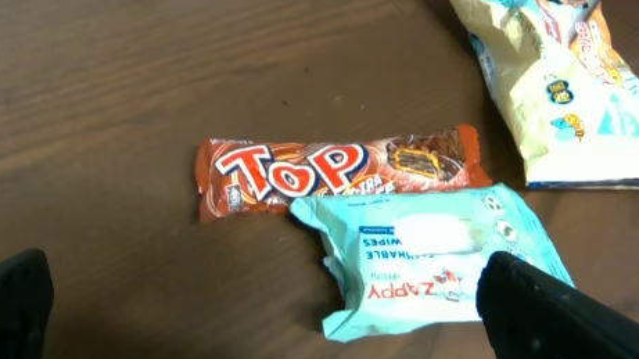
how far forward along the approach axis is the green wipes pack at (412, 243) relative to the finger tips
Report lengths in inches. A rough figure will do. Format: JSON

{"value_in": 4}

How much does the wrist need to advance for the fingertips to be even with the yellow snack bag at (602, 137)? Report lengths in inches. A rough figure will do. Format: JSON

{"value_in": 6}

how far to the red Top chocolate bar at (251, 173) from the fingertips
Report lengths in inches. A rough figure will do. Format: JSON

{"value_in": 6}

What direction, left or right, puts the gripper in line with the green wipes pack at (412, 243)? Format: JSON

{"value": "right"}

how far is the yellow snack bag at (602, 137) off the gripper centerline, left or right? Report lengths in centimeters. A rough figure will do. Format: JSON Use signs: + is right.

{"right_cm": 19}

